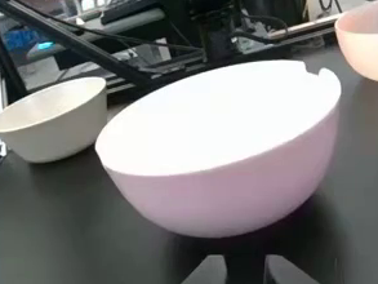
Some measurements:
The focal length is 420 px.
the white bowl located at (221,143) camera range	0.42 metres.
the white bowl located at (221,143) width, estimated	0.17 metres.
